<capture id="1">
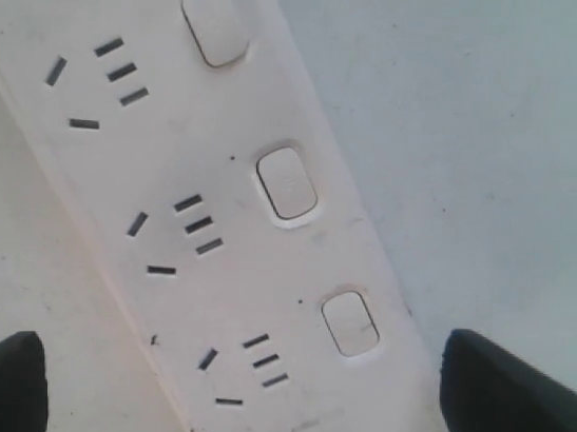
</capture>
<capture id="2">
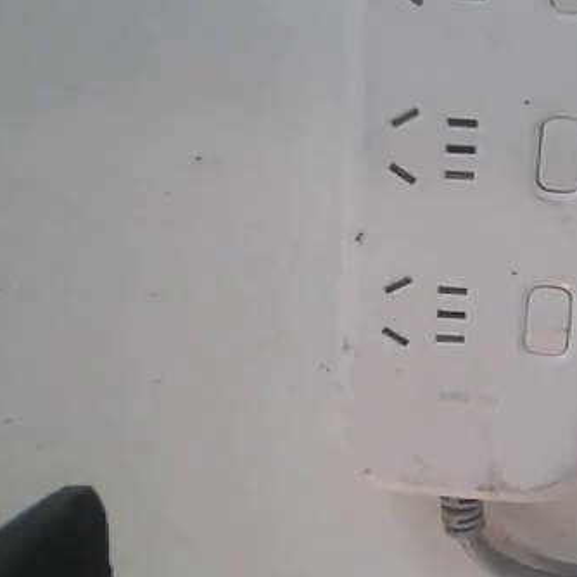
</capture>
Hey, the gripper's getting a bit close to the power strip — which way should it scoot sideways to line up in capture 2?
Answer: Right
